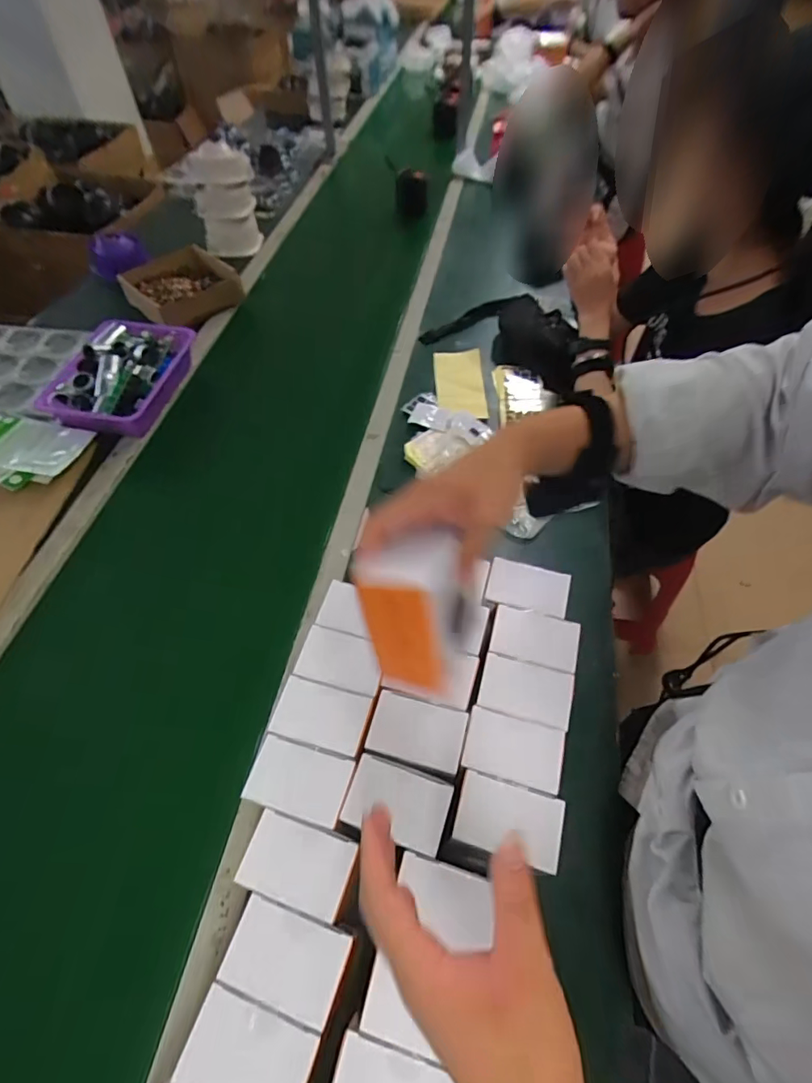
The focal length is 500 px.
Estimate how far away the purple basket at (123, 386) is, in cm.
95.0
